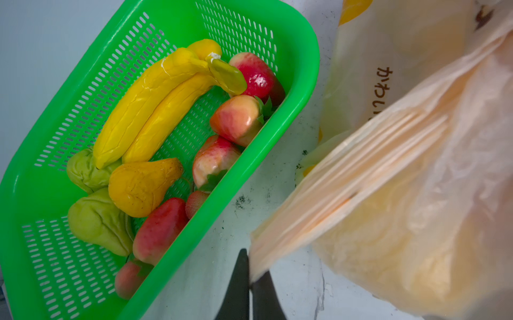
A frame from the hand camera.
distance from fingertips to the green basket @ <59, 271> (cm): 27
